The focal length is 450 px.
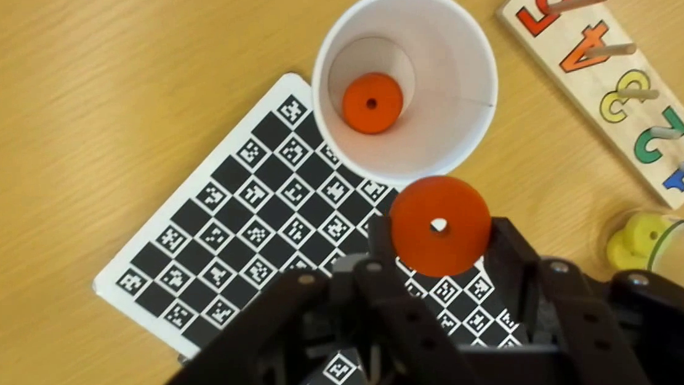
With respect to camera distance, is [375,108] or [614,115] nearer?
[375,108]

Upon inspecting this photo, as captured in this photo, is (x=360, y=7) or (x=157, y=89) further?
(x=157, y=89)

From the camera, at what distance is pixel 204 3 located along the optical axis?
28.9 cm

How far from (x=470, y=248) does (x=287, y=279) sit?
0.07 m

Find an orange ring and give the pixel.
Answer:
(421, 255)

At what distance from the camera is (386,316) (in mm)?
97

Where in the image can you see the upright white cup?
(486,84)

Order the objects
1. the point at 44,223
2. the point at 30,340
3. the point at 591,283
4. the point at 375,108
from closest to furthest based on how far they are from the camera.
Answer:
the point at 591,283
the point at 375,108
the point at 44,223
the point at 30,340

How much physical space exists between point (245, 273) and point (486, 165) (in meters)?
0.19

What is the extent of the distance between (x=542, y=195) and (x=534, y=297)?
24.5 centimetres

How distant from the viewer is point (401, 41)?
282mm

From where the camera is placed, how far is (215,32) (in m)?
0.29

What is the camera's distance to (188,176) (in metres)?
0.30

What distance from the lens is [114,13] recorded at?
28.7 centimetres

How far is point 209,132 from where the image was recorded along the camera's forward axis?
0.31 m

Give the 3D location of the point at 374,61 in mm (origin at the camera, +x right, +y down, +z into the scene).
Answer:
(22, -87, 298)

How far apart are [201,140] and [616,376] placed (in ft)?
0.93

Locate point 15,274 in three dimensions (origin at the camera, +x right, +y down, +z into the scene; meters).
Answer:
(-0.228, 0.057, 0.326)

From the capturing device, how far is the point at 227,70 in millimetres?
301
